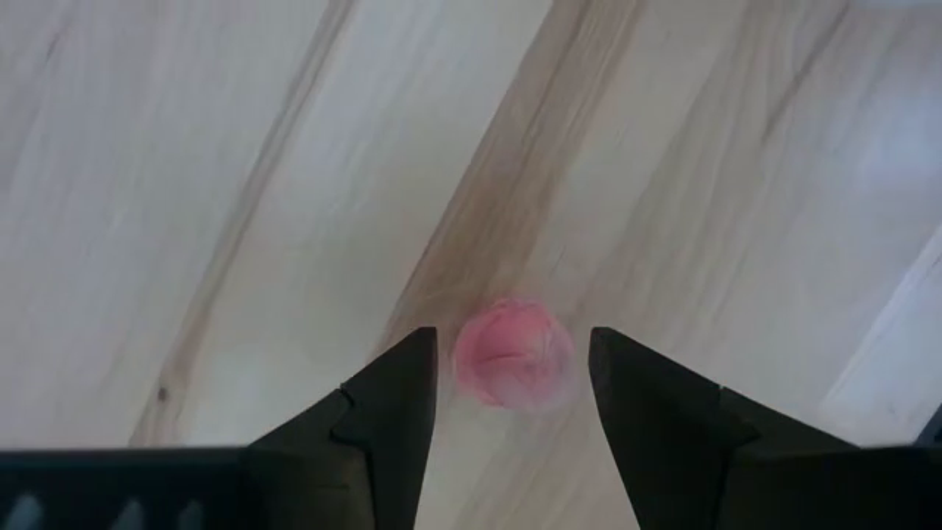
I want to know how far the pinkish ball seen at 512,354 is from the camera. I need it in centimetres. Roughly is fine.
13 centimetres.

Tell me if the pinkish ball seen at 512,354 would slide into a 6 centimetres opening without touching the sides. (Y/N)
Y.

